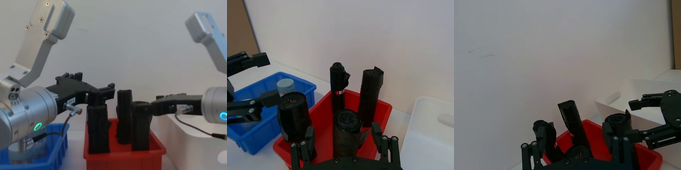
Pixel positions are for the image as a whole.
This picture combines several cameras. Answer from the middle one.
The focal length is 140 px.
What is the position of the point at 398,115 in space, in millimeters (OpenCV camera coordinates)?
(182, 95, 432)

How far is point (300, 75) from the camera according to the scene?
63.3cm

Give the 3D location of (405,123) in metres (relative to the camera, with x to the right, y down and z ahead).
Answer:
(0.193, 0.111, 0.407)

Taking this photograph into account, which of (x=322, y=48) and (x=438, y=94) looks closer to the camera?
(x=438, y=94)

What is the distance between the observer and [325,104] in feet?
1.289

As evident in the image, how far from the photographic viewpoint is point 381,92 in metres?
0.463

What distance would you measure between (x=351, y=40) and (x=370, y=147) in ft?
1.020

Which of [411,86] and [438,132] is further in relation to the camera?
[411,86]

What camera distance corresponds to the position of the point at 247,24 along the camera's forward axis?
2.197 ft

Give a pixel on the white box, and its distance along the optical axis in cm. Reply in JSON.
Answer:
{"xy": [433, 142], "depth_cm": 34.8}

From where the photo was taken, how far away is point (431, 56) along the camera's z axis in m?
0.333

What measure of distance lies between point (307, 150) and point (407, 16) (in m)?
0.348

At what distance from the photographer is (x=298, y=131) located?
24.0 centimetres

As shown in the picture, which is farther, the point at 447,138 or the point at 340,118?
the point at 447,138

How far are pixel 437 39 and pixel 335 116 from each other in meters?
0.291

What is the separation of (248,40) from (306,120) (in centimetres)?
66.8

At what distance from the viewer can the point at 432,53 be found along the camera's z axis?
0.328 metres

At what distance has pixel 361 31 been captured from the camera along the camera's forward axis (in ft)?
1.324
